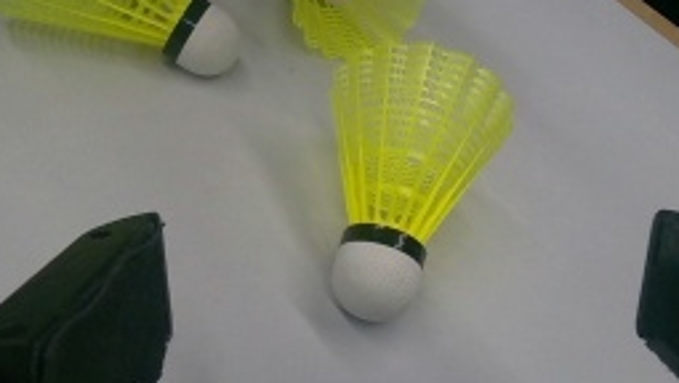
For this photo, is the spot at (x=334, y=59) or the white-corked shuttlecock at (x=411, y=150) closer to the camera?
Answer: The white-corked shuttlecock at (x=411, y=150).
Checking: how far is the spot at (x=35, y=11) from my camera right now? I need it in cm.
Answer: Around 20.2 centimetres.
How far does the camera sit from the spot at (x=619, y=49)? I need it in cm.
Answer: Around 36.4 centimetres.
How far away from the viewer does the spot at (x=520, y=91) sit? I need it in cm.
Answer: Around 29.6 centimetres.
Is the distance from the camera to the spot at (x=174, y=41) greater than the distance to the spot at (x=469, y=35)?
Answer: Nope.
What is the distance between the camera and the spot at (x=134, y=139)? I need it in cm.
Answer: Around 19.9 centimetres.
